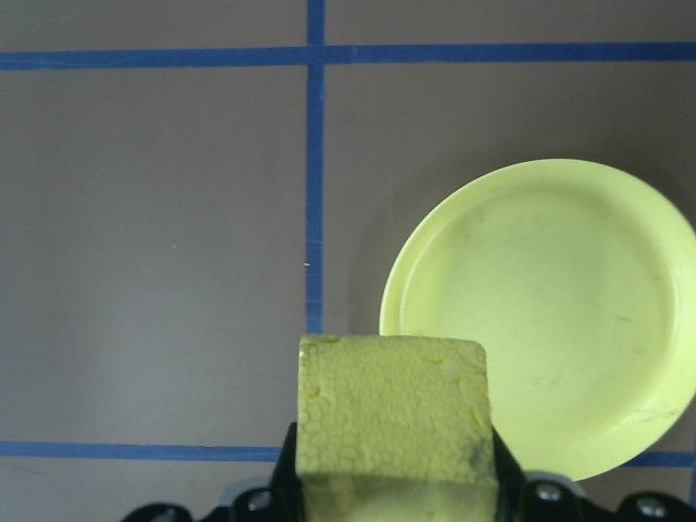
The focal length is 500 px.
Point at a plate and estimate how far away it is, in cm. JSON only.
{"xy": [544, 315], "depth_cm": 29.5}
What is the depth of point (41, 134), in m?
0.294
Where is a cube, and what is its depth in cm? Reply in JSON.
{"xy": [392, 408], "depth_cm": 13.6}
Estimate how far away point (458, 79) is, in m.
0.282
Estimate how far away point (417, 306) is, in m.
0.295
